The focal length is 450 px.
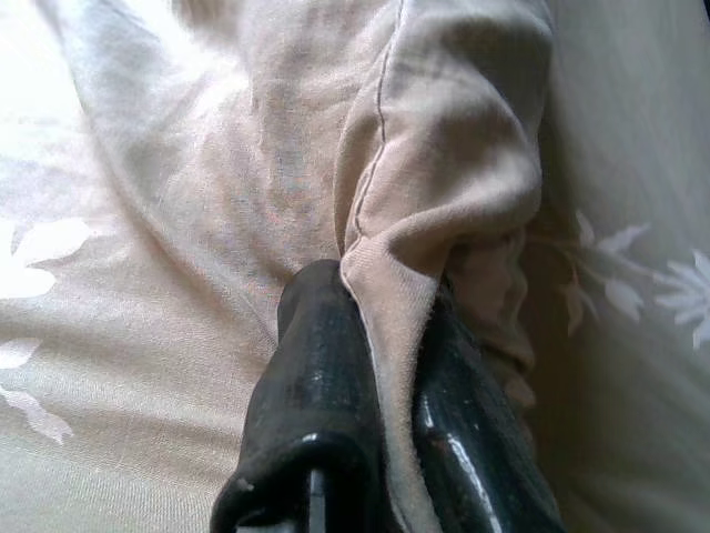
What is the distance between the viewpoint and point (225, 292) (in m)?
0.11

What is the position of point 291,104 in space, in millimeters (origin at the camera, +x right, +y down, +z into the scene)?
(-16, -38, 109)

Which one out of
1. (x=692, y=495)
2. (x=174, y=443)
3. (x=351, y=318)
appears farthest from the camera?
(x=692, y=495)

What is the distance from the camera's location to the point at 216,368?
0.341ft

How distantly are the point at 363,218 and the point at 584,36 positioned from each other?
1.098 feet

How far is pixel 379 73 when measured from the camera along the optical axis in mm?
88

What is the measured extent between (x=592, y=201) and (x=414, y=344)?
0.871ft

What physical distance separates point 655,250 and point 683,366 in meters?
0.07

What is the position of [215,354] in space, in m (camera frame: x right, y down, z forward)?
(-0.033, 0.023, 0.105)

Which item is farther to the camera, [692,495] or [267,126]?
[692,495]

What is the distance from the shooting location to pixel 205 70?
0.420ft

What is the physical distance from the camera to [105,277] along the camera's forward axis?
115mm

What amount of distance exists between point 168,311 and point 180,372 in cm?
1.6

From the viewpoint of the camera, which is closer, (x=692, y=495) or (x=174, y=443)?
(x=174, y=443)

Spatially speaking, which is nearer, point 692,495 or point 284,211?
point 284,211

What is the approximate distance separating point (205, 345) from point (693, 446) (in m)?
0.26

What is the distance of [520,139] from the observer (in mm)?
90

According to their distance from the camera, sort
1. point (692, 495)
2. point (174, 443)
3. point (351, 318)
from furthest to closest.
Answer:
point (692, 495), point (174, 443), point (351, 318)

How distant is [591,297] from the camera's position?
25.4cm

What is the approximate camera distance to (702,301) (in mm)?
258

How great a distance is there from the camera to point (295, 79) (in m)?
0.11

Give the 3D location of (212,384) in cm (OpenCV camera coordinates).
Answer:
(-3.4, 2.9, 10.3)
